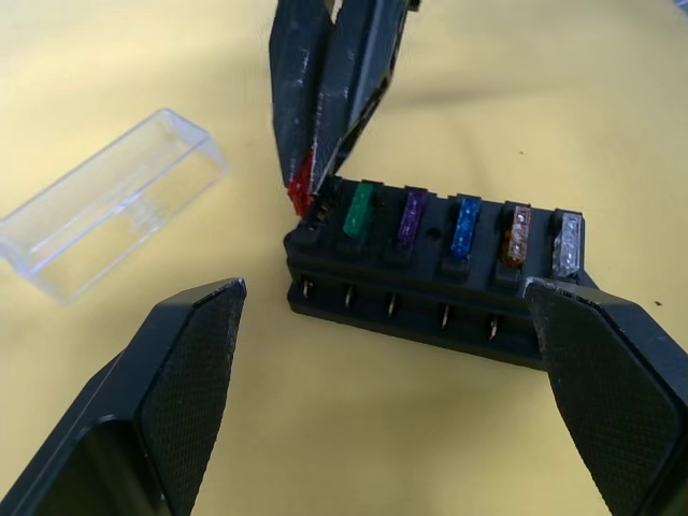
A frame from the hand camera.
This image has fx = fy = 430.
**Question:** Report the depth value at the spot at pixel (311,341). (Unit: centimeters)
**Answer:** I'd say 14.9 cm.

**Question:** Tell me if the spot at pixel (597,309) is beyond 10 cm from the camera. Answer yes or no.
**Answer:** no

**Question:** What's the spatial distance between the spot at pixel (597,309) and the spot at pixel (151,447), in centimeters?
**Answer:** My estimate is 7.6 cm.

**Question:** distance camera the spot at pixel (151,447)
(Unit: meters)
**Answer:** It's about 0.059 m away.

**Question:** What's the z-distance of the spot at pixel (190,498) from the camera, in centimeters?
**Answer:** I'd estimate 7.1 cm.

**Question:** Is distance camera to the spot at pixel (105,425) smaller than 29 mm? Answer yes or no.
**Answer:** no

